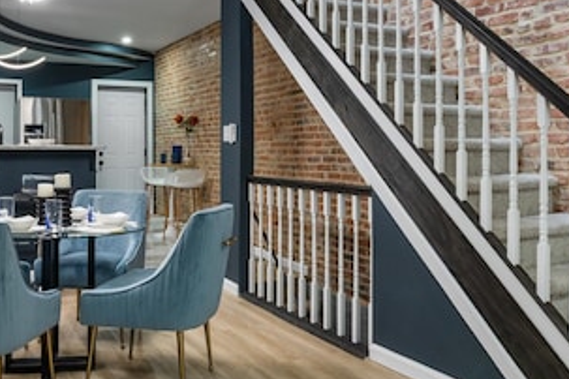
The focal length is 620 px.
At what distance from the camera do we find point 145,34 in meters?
8.24

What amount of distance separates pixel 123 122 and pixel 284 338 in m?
6.72

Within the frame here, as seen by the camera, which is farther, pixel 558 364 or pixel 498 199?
pixel 498 199

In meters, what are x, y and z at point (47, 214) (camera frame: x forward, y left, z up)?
(3.15, 1.22, -0.13)

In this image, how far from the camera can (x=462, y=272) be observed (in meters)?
2.90

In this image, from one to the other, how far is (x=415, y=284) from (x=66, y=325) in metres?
2.24

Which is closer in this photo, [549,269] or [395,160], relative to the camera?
[549,269]

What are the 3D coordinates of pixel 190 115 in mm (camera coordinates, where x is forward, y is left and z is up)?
(8395, 1295, 1021)

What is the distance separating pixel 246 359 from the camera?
3.47 meters

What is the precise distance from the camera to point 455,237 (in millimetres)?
2941

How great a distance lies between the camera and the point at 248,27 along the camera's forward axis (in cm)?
476

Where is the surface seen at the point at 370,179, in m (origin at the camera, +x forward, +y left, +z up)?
(3.45, -0.46, 0.06)

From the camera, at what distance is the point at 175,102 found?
892 centimetres

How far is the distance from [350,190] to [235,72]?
1.65 meters

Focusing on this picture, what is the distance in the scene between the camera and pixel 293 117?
5650mm

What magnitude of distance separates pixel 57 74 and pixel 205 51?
3.12m

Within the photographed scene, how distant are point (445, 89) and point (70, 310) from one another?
296 centimetres

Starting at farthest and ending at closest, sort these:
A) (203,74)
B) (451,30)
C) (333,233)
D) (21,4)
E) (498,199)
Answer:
(203,74)
(21,4)
(333,233)
(451,30)
(498,199)

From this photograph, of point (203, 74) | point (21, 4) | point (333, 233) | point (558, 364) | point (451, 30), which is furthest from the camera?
point (203, 74)

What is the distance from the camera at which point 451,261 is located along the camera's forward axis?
2.96 m

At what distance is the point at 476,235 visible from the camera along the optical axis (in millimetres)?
2834

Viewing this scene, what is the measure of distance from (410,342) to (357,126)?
1.17 metres

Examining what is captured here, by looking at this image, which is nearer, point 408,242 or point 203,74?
point 408,242
